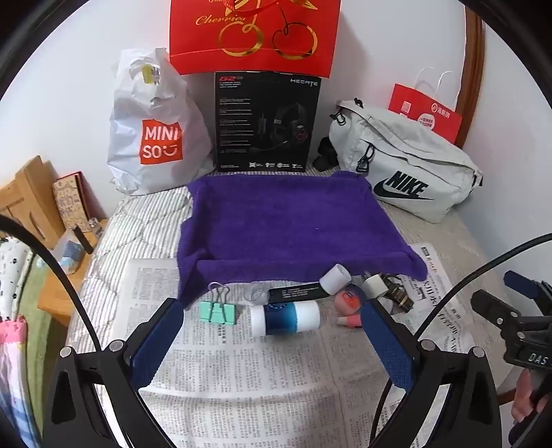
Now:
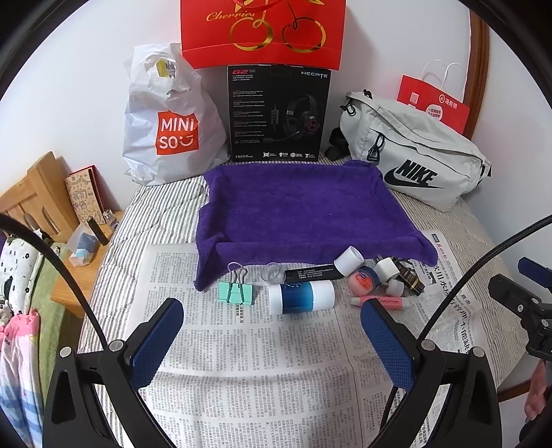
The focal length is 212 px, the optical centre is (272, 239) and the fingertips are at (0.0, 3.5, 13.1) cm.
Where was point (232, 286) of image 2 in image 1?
[214, 306]
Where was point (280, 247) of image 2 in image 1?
[264, 263]
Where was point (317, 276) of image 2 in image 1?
[302, 295]
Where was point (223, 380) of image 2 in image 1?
[206, 401]
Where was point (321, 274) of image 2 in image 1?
[306, 292]
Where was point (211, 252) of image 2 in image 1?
[192, 270]
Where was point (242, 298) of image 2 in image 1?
[224, 319]
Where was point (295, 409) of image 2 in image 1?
[280, 430]
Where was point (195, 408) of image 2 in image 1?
[179, 428]
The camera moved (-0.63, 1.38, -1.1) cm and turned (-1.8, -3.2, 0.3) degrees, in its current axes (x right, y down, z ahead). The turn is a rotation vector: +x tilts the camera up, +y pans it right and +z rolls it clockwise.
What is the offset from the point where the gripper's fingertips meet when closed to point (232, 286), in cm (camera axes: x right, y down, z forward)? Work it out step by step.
Same point in image 1: (214, 306)
Lens distortion: too large to triangulate
Depth ≈ 24.8 cm
Right of the camera ≈ -4.8 cm
Down from the camera ≈ 5.7 cm
Offset = (right, down, depth) − fingertips = (-4.8, 5.7, 24.8) − (0.0, 3.5, 13.1) = (-4.8, 2.2, 11.7) cm
Between the fingers? no
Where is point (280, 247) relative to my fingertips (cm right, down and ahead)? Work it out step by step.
Same point in image 1: (264, 263)
Lens distortion: small
Without the rotation = (264, 263) rotated by (1.8, 3.2, -0.3) degrees = (276, 256)
Disparity in y = 256 − 247 = 9 px, too small to triangulate
Depth ≈ 26.8 cm
Right of the camera = (x − centre x) × depth ÷ focal length = (280 − 272) × 26.8 ÷ 212 = 1.0 cm
Down from the camera = (y − centre y) × depth ÷ focal length = (247 − 239) × 26.8 ÷ 212 = 1.0 cm
Offset = (right, down, depth) − fingertips = (1.0, 1.0, 26.8) − (0.0, 3.5, 13.1) = (1.0, -2.5, 13.7) cm
Between the fingers? no
